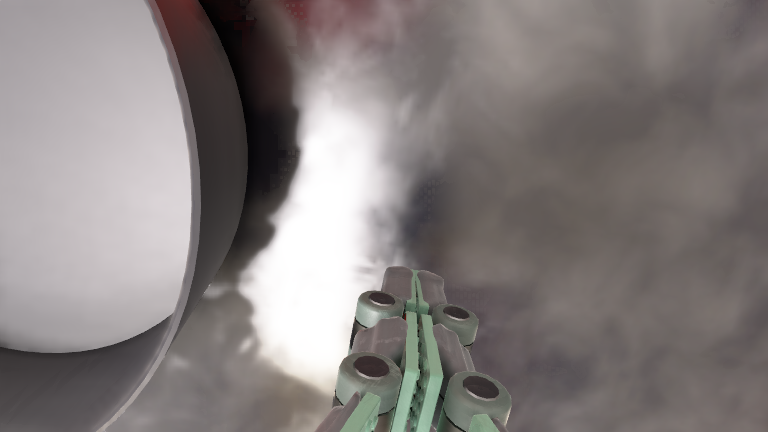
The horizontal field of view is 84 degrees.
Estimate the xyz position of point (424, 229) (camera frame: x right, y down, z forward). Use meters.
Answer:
(0.020, 0.007, 0.216)

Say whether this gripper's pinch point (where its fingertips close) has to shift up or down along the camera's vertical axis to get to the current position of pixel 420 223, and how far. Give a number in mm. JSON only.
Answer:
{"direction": "up", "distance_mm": 35}

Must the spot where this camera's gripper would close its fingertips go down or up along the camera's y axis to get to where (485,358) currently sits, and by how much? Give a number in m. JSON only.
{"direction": "down", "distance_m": 0.039}

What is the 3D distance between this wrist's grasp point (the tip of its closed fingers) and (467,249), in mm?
63

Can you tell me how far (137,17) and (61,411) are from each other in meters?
0.178

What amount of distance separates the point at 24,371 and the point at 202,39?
199mm

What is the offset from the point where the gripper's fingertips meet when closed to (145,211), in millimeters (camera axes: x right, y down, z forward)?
(-129, -41, 46)

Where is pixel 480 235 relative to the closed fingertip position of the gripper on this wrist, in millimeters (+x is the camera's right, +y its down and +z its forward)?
(38, -29, 48)

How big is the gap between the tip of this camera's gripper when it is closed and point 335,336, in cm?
7.9

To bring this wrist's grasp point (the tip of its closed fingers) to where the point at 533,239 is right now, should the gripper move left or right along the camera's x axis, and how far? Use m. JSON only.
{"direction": "right", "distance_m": 0.065}

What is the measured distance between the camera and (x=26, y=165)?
8.27 inches

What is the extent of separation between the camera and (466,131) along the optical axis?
0.668 feet

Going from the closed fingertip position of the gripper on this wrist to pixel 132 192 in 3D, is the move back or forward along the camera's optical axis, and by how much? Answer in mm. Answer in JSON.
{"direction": "forward", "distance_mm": 44}

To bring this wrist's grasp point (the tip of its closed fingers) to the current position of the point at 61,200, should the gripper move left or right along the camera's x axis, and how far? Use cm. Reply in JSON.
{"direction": "left", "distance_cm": 17.1}

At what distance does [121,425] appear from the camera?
0.251 m

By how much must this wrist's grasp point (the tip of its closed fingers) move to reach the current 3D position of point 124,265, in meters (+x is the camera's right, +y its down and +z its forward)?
(-0.144, -0.013, 0.053)

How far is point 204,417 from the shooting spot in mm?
248

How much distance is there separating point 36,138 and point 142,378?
5.44 inches

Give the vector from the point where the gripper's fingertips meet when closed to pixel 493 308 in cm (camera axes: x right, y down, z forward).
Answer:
(4.7, 1.0, 5.8)

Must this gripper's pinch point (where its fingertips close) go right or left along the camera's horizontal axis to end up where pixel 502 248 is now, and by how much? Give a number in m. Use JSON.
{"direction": "right", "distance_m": 0.050}
